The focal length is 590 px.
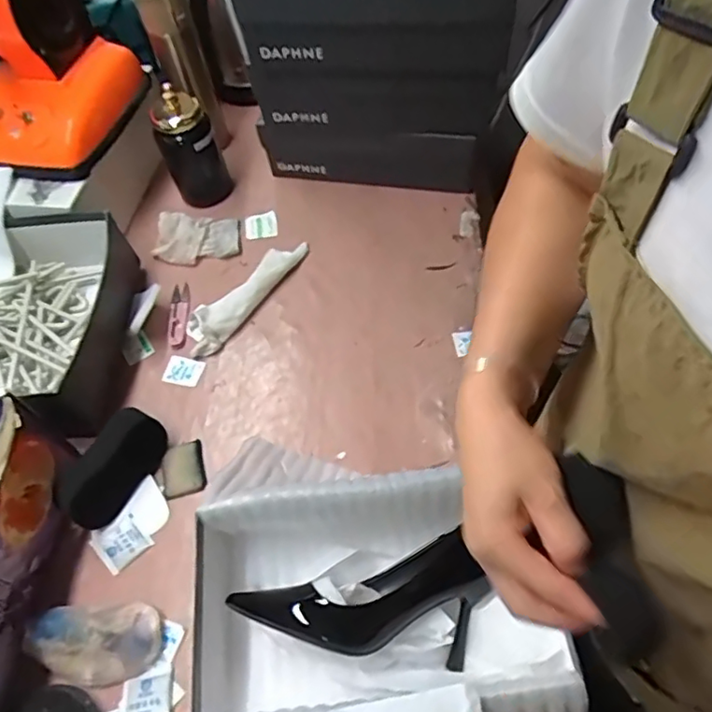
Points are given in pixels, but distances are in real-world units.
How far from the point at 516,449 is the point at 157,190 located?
72.1cm

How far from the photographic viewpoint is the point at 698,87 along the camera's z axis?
22.4cm

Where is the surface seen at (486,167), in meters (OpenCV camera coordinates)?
(0.173, -0.250, 0.789)

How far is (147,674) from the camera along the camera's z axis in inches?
21.37

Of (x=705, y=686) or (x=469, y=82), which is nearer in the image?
(x=705, y=686)

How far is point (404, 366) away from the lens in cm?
69.7

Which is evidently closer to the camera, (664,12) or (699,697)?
(664,12)

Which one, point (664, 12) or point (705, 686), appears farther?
point (705, 686)

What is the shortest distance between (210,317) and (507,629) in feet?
1.542

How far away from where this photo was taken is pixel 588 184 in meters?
0.414

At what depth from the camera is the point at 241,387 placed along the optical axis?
69.8 cm

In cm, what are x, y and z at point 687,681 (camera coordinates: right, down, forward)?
(21.9, 21.5, 38.6)

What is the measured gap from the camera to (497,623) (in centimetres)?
50.1

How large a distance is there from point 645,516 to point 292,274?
1.783 feet

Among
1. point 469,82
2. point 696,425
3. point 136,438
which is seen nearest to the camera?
point 696,425

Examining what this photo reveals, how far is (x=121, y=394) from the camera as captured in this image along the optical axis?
2.265 feet

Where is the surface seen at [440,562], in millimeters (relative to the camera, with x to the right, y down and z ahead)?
(73, 178, 505)

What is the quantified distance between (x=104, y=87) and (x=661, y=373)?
764 mm

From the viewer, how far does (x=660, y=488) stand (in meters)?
0.300

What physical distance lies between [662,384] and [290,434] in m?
0.457

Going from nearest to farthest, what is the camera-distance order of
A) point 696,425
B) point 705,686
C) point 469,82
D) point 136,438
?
point 696,425, point 705,686, point 136,438, point 469,82

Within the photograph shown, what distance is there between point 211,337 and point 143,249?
0.194 metres

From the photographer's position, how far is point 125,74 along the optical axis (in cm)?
80.9
